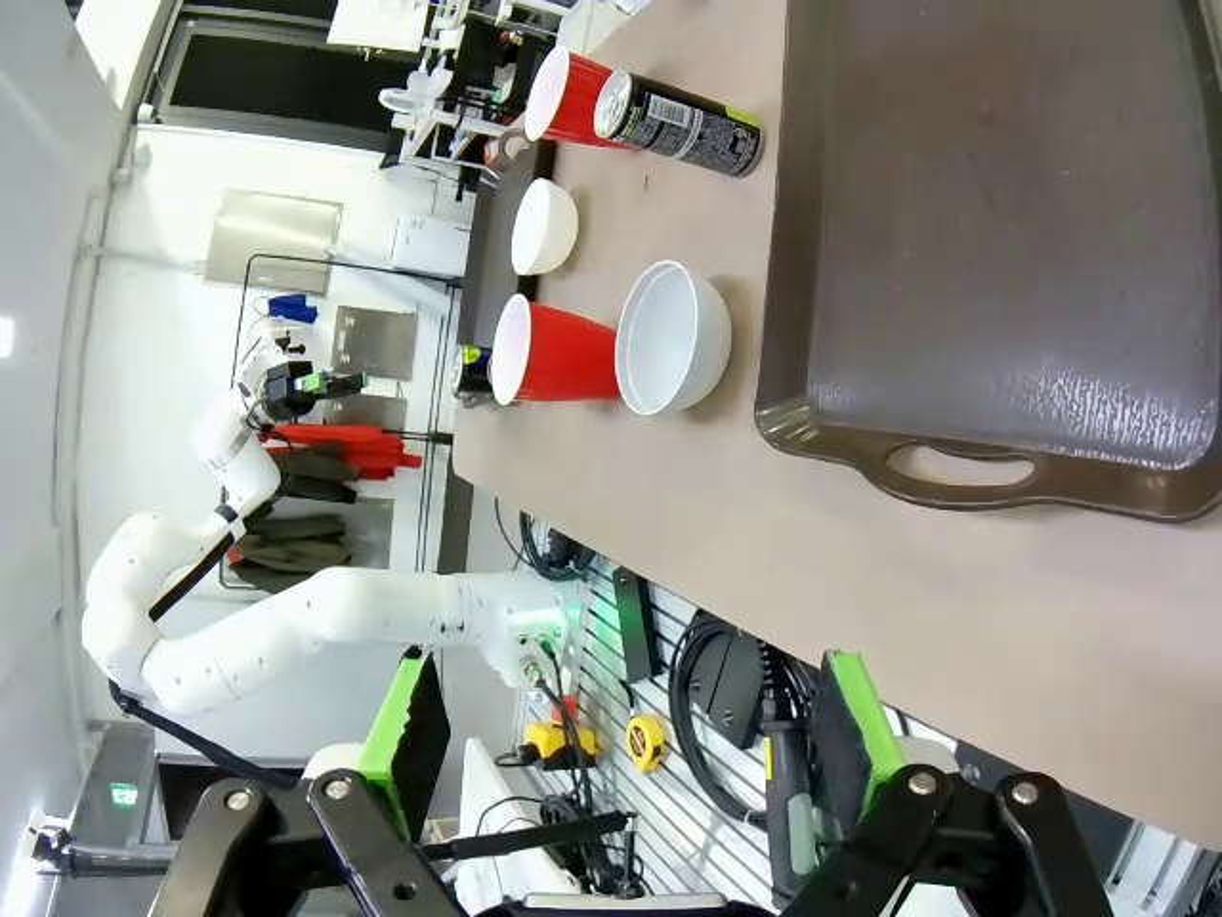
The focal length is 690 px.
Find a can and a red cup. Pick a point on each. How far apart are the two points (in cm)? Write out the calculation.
Can: pixel (642, 113), depth ≈ 41.5 cm
Red cup: pixel (554, 354), depth ≈ 56.8 cm
Offset across the image ≈ 15.4 cm
Depth offset = 56.8 - 41.5 = 15.3 cm
Straight-line distance = √(offset across the image² + depth offset²) = √(15.4² + 15.3²) = 21.7 cm
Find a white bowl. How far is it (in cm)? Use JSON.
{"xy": [545, 228], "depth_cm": 70.9}
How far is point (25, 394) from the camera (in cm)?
257.0
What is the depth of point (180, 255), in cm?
350.4
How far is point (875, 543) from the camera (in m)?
0.360
